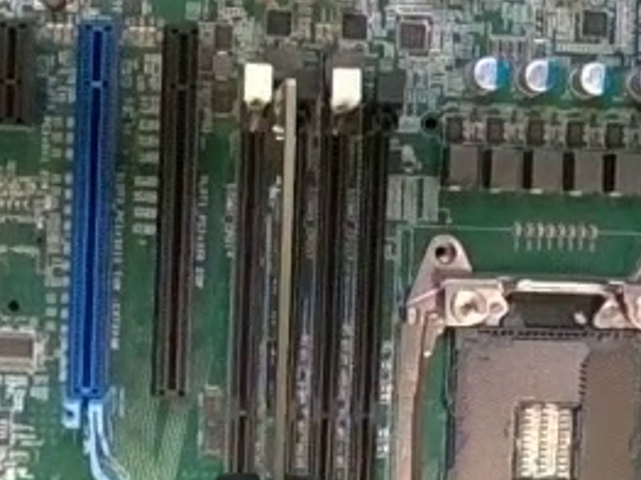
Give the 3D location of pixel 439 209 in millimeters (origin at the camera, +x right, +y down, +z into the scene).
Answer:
(29, -8, 247)

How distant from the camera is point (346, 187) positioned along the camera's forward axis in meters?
0.240

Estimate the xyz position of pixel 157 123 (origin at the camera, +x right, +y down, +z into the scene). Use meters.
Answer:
(-0.040, -0.029, 0.235)

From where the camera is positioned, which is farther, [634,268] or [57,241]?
[634,268]

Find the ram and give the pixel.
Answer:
(285, 348)

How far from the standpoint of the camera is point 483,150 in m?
0.245

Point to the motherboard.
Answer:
[6, 322]

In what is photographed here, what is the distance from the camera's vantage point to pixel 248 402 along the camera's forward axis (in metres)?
0.240

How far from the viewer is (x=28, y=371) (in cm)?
23.5

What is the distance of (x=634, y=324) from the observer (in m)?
0.253

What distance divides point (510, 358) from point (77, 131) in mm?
122

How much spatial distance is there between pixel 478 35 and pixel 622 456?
0.113m

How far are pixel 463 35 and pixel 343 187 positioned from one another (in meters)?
0.049

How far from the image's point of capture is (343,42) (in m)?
0.242

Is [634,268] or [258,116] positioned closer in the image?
[258,116]

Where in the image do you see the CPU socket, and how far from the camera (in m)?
[554,422], 0.254 m

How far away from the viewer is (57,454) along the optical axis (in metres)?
0.238

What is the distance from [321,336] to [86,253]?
62mm

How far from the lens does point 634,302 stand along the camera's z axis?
25.1 cm
